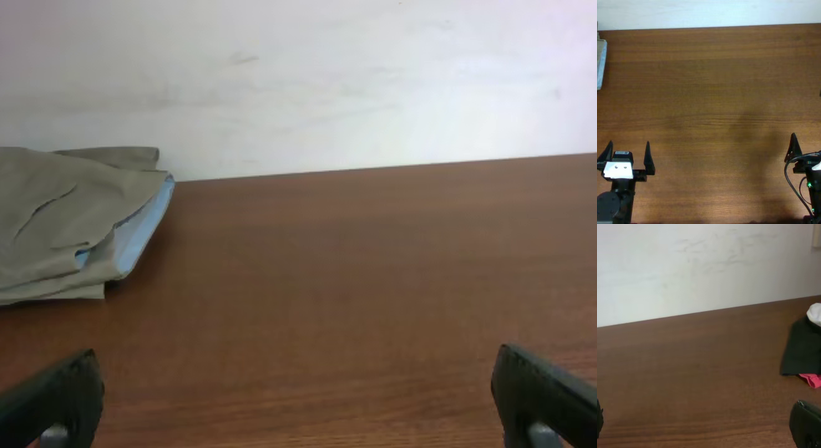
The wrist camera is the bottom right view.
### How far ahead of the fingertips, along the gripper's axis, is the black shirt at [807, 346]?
Approximately 277 mm

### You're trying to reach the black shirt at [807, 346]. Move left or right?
Right

